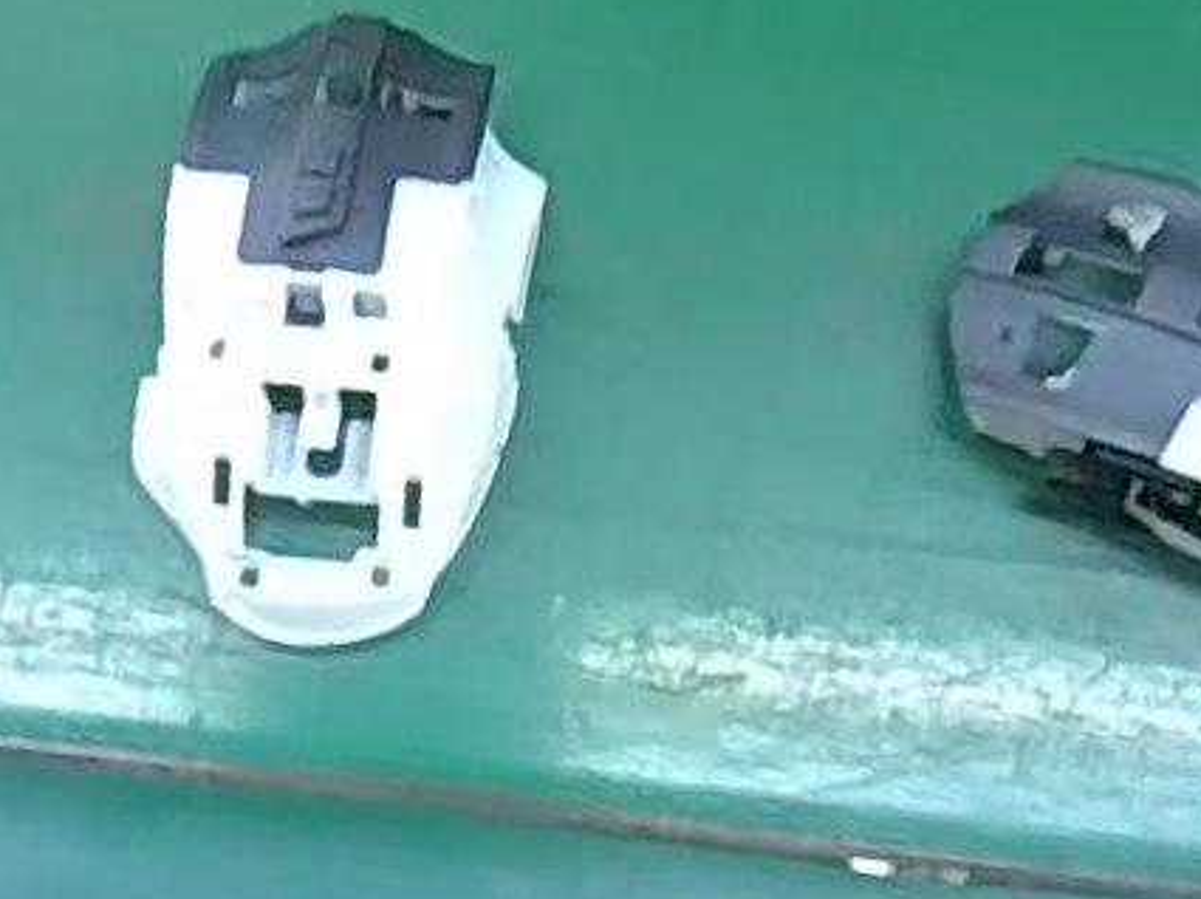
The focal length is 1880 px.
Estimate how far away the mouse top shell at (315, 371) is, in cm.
33.7
